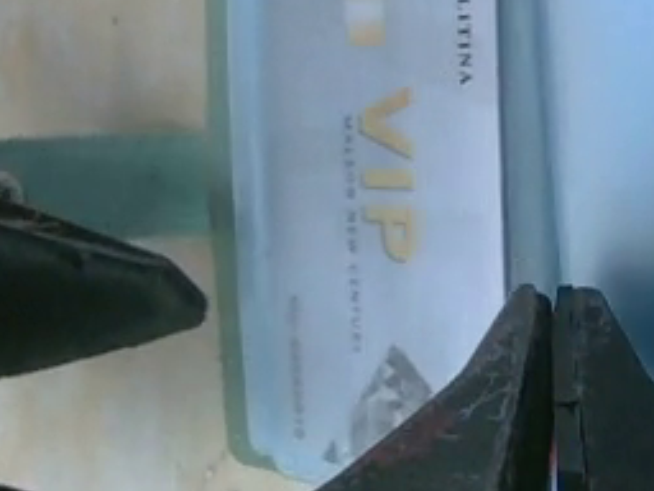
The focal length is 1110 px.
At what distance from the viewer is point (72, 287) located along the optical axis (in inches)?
7.79

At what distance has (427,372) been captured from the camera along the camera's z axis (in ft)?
0.564

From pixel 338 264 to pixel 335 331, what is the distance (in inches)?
0.44

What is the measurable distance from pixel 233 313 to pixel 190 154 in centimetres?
3.7

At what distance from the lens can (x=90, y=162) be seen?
25.1 centimetres

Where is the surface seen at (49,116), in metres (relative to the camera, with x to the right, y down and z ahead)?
(-0.061, -0.030, 0.273)

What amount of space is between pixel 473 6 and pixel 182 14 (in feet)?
0.291

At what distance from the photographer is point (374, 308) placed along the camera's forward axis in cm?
18.0

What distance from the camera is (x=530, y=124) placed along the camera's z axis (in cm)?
15.1

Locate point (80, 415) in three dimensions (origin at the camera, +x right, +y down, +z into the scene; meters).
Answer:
(-0.054, 0.038, 0.278)

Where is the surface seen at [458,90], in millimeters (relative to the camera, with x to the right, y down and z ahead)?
(19, -22, 160)

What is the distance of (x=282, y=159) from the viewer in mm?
194

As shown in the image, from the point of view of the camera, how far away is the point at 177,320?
0.198 meters

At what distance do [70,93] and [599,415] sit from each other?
0.631 feet

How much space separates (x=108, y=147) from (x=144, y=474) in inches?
2.81

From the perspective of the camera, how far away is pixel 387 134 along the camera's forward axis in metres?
0.173

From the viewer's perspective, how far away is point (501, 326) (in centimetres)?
12.7
